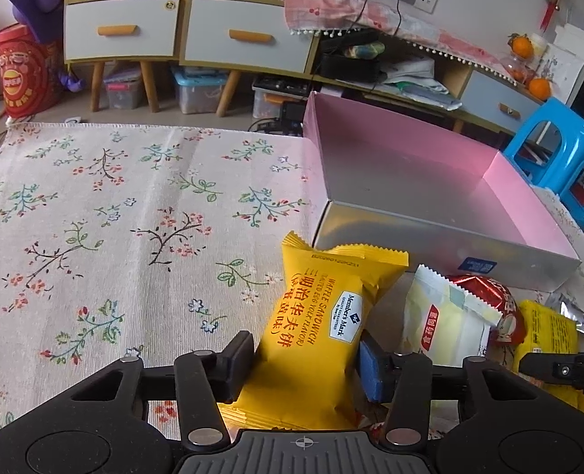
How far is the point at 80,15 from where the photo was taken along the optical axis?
2.189 ft

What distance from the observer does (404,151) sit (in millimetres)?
364

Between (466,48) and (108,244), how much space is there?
3.903 feet

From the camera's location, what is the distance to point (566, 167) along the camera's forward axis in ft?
2.528

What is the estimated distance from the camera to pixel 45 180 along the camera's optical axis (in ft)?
0.739

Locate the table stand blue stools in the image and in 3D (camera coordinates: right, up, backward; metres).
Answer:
(567,148), at (0.850, 0.293, -0.765)

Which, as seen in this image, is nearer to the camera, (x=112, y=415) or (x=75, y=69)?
(x=112, y=415)

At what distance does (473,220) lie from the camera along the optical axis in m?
0.302

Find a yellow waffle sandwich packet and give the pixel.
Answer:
(323,307)

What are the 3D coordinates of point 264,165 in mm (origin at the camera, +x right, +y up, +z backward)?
(-24, 62, -290)

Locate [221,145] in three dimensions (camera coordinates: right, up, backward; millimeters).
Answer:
(-65, 85, -301)

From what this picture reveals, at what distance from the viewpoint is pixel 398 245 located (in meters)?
0.205

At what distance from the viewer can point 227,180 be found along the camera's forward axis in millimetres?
264

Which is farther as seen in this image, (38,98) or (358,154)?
(38,98)

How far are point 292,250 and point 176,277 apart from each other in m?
0.076

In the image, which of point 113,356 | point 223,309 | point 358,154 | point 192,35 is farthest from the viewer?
point 192,35

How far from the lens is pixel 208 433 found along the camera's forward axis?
0.196 ft

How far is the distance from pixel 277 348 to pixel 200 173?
7.10 inches

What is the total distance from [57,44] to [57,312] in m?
1.162
